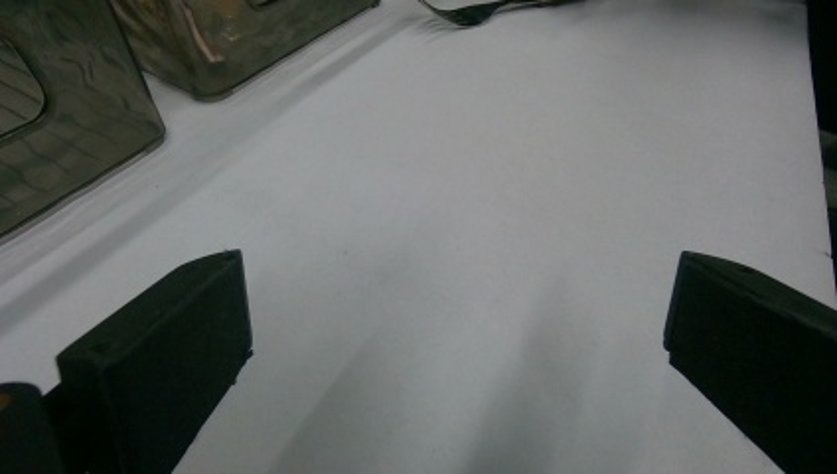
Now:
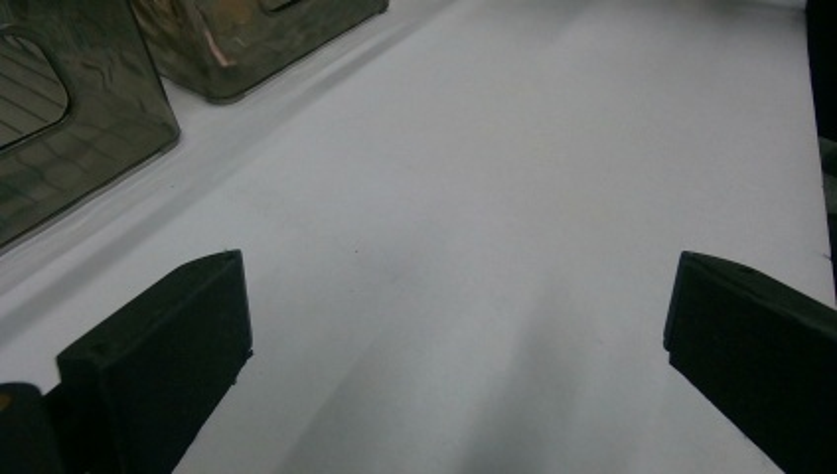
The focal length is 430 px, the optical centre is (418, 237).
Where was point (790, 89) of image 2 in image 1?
[790, 84]
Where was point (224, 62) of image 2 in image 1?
[211, 57]
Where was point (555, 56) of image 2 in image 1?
[551, 50]
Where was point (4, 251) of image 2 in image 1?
out of view
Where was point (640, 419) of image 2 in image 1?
[637, 424]
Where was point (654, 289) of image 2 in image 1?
[652, 289]
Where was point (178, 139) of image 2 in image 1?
[163, 137]
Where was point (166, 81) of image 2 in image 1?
[150, 78]
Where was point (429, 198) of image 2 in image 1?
[421, 197]
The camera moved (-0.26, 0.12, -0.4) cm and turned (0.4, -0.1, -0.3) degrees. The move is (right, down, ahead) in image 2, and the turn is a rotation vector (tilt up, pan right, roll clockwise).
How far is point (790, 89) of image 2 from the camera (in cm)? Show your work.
Same point in image 1: (790, 84)
Lens distortion: small
Corrected for the turn = (790, 84) rotated by (-0.4, 0.1, 0.3) degrees = (791, 89)
Disparity in x = 791 - 790 = 1 px, too small to triangulate
Estimated depth ~ 26.8 cm
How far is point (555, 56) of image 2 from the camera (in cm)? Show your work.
Same point in image 1: (551, 50)
Lens distortion: small
Corrected for the turn = (551, 50) rotated by (-0.4, 0.1, 0.3) degrees = (552, 54)
Disparity in x = 552 - 555 = -3 px, too small to triangulate
Estimated depth ~ 26.9 cm
